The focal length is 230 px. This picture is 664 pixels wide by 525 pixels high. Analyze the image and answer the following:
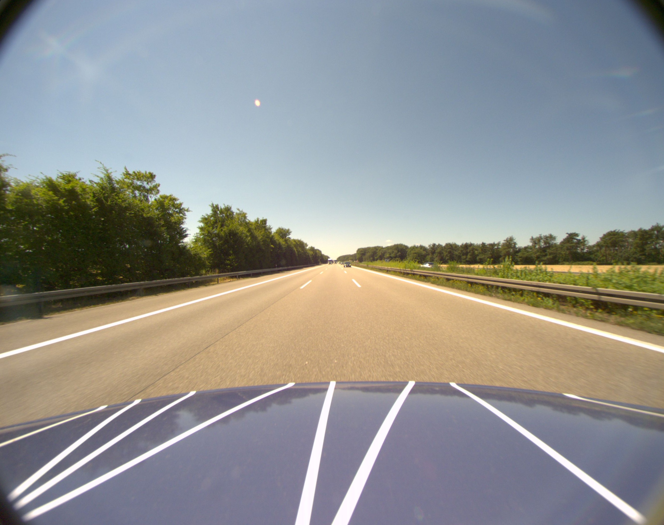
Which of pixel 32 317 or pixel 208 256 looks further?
pixel 208 256

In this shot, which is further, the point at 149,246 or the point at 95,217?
the point at 149,246

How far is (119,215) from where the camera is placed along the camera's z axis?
13.3 metres

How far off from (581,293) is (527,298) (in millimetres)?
1910

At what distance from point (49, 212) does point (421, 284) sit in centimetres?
1897

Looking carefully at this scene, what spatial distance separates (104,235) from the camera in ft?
42.2

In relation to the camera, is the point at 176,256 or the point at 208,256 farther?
the point at 208,256

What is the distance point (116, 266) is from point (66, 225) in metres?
3.18

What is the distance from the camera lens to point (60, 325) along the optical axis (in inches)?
275

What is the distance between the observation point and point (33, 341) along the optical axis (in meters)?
5.49

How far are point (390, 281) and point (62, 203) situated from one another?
715 inches

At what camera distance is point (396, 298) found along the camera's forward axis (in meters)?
10.1

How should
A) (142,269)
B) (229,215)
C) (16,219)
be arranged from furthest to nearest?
(229,215) > (142,269) > (16,219)

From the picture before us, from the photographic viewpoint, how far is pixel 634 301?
5.00 metres

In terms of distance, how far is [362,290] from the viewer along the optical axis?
12864 mm

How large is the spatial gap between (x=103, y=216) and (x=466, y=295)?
1862 cm

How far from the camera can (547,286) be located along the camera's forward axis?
24.9 ft

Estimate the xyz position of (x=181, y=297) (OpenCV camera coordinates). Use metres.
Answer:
(-7.92, 1.69, 12.13)

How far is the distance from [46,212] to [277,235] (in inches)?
1571

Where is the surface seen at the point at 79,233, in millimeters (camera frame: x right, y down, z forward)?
(-12019, -1511, 11048)

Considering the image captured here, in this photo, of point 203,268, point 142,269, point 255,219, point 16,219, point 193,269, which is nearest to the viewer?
point 16,219

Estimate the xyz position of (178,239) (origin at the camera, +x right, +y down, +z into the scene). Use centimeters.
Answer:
(-1204, -197, 1814)

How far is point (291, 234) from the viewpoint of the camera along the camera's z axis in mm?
57082
